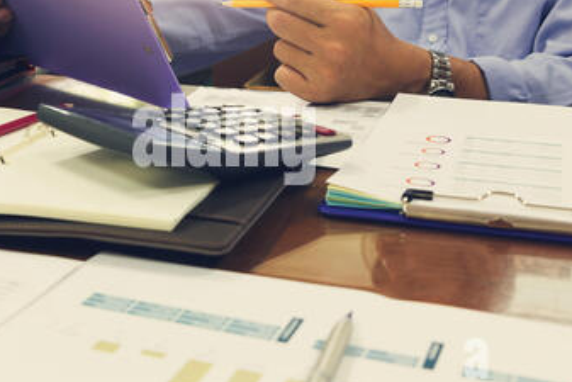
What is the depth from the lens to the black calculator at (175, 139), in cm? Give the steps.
Edge pixels: (70, 135), (351, 137)
Actual span across the line of sight ≈ 20.1 cm
Span in the image = √((351 − 70)² + (137 − 135)²) = 281 px
Focal length ≈ 790 px
Distance from the camera = focal length × actual span / span in the image = 790 × 20.1 / 281 = 56.5 cm
